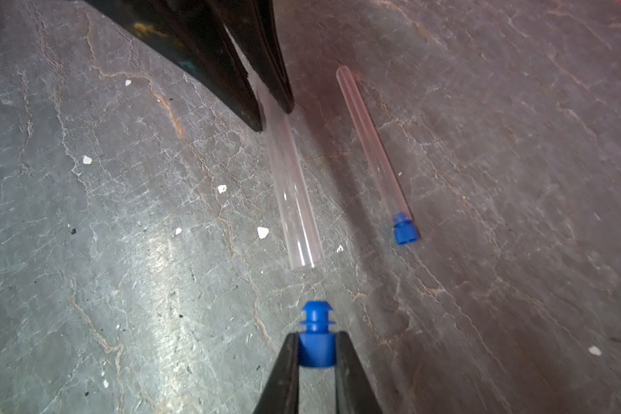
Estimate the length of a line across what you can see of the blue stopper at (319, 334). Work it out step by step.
Actual span ≈ 1.2 cm
Opposite edges: (299, 334), (334, 334)
Apparent span = 334 - 299 = 35 px
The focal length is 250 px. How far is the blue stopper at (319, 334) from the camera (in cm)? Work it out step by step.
Depth = focal length · actual span / apparent span = 250 · 1.2 / 35 = 8.6 cm
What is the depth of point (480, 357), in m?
0.164
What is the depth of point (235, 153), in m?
0.211
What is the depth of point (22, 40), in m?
0.247
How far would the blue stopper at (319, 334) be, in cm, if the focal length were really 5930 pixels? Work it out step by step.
Depth = focal length · actual span / apparent span = 5930 · 1.2 / 35 = 203.3 cm
